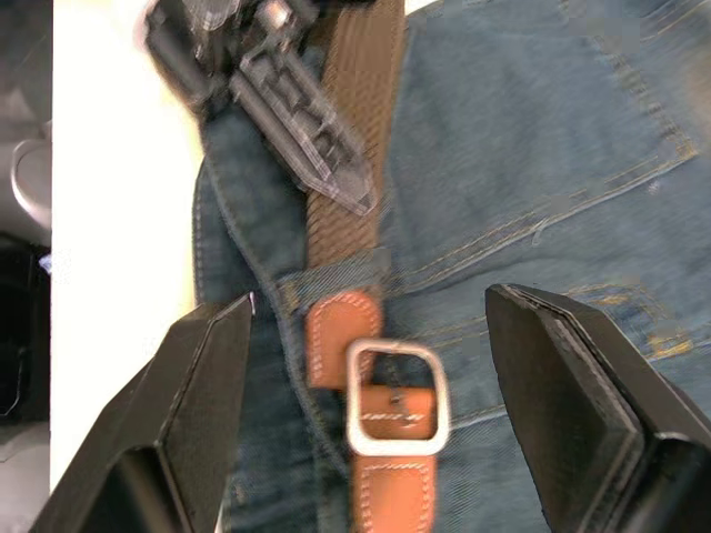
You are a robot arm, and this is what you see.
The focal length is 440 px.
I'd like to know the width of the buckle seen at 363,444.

About 0.032 m across.

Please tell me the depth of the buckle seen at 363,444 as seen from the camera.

Maybe 0.129 m.

